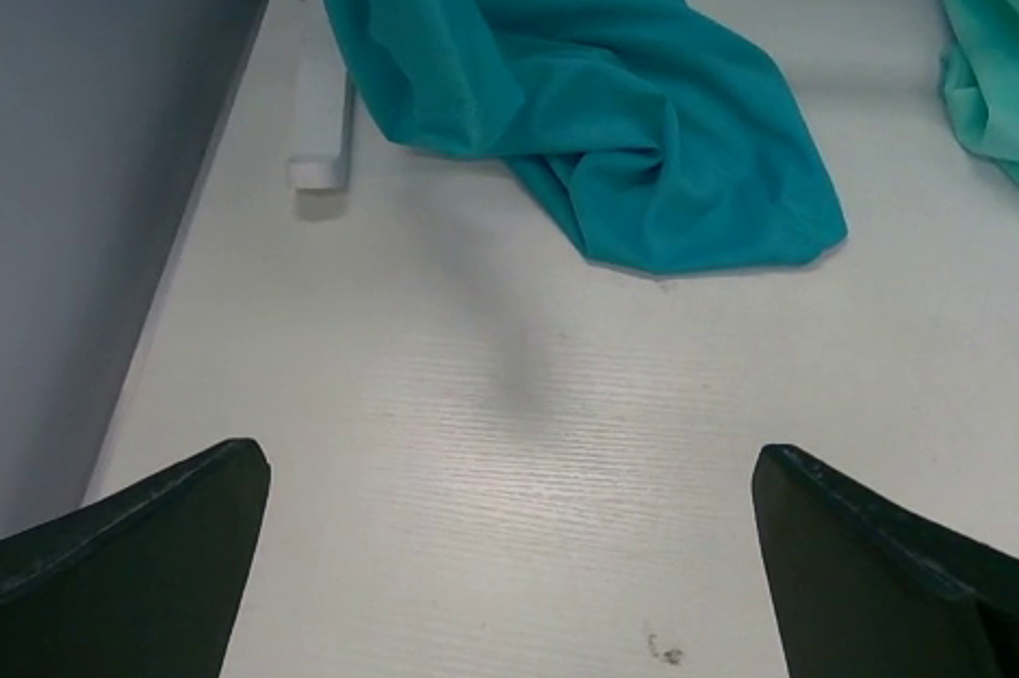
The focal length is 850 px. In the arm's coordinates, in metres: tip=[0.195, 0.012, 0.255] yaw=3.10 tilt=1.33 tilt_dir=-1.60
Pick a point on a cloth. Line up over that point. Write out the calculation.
Cloth: pixel (512, 22)
Going straight down, the gripper lands at: (556, 643)
Error right in the image: about -0.021 m
Error up in the image: about 0.342 m
Image right, in the arm's axes = (cos(yaw), sin(yaw)) = (cos(3.10), sin(3.10)) = (-0.999, 0.042)
Image up, in the arm's axes = (-sin(yaw), cos(yaw)) = (-0.042, -0.999)
Move = error right * image right + error up * image up = -0.021 * (-0.999, 0.042) + 0.342 * (-0.042, -0.999) = (0.007, -0.343) m
Target = tip + move = (0.195, 0.012) + (0.007, -0.343) = (0.202, -0.331) m
Distance to move = sqrt(0.007^2 + (-0.343)^2) = 0.343 m
Lined up already (within 0.02 m)? 0.343 >= 0.02, so no
